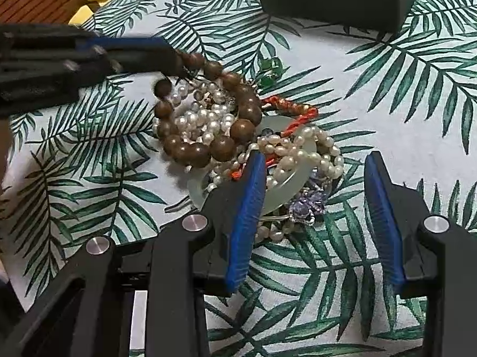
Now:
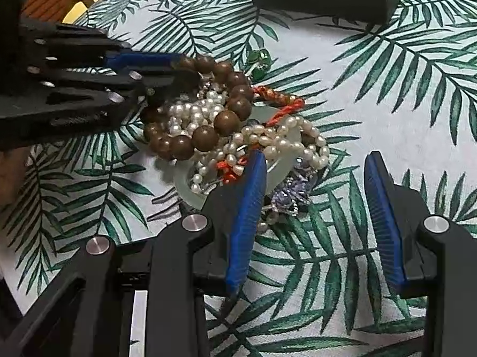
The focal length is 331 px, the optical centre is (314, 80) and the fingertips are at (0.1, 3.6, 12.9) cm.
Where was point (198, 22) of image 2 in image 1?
[208, 29]
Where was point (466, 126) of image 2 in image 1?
out of view
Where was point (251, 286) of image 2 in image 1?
[267, 295]
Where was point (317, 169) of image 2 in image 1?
[332, 178]
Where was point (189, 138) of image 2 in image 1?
[206, 147]
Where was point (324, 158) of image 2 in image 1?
[339, 168]
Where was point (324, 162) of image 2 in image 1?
[339, 172]
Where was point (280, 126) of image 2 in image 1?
[296, 137]
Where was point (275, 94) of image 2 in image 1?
[288, 103]
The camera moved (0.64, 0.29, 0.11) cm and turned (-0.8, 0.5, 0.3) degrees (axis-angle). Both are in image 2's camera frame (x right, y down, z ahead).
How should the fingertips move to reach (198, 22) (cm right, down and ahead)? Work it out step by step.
In image 1: (208, 29)
Lens distortion: small
Without the rotation = (208, 29) rotated by (0.8, -0.5, -0.3) degrees = (204, 25)
Disparity in x = 204 - 198 = 6 px, too small to triangulate
Depth ≈ 29.5 cm
Right of the camera ≈ -10.9 cm
Down from the camera ≈ -5.4 cm
Offset = (right, down, depth) - fingertips = (-10.9, -5.4, 29.5) - (0.1, 3.6, 12.9) = (-11.0, -9.0, 16.6) cm
Is that point where the fingertips would close? no
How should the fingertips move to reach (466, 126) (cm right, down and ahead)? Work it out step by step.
In image 1: out of view, so can't triangulate
Depth ≈ 16.7 cm
Right of the camera ≈ 8.3 cm
Down from the camera ≈ 2.6 cm
Offset = (right, down, depth) - fingertips = (8.3, 2.6, 16.7) - (0.1, 3.6, 12.9) = (8.2, -1.0, 3.8) cm
Is that point where the fingertips would close? no
